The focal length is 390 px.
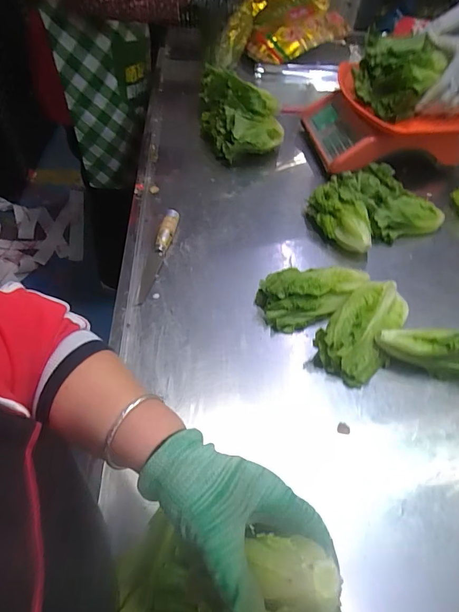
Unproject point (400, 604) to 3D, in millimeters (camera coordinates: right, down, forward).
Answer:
(181, 317, 418)

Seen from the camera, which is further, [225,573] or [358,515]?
[358,515]

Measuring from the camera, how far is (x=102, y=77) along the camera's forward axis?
3.263ft

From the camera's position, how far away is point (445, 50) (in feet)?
2.465

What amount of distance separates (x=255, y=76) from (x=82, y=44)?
494 millimetres

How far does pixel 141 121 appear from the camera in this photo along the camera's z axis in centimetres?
111.1

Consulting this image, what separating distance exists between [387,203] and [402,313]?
0.778 feet

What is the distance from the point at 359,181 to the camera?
0.728 metres

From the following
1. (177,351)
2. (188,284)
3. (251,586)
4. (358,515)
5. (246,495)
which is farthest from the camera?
(188,284)

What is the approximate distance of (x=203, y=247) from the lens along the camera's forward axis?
697 mm

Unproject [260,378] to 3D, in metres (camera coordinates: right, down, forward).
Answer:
(0.043, 0.101, 0.550)

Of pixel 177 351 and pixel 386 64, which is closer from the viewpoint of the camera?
pixel 177 351

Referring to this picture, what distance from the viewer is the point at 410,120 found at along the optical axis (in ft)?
2.524

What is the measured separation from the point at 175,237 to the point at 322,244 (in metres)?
0.268

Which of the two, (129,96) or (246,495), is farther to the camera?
(129,96)

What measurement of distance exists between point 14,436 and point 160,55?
1324mm

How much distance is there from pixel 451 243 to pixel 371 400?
38.7 centimetres

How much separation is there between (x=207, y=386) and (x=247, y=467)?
0.902 feet

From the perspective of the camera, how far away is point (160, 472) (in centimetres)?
26.3

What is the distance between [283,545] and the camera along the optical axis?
23.4 cm

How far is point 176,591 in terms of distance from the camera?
1.180 ft

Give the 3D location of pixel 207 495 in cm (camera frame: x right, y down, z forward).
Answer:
(-1.4, 11.9, 24.8)

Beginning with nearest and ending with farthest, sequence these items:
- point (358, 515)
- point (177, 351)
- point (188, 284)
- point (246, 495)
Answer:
point (246, 495), point (358, 515), point (177, 351), point (188, 284)
